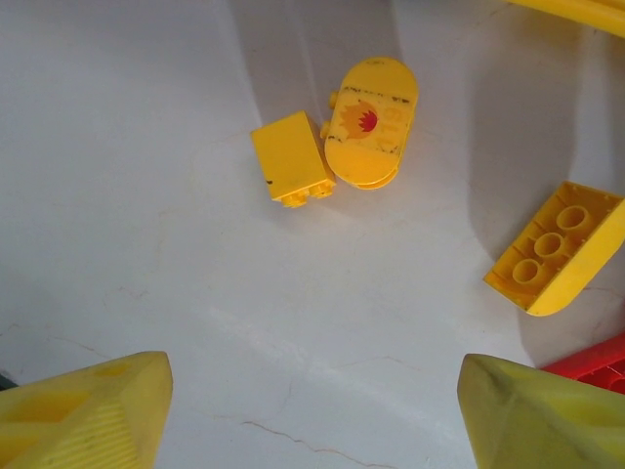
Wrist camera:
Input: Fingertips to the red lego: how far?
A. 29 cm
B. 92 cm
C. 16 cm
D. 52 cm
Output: C
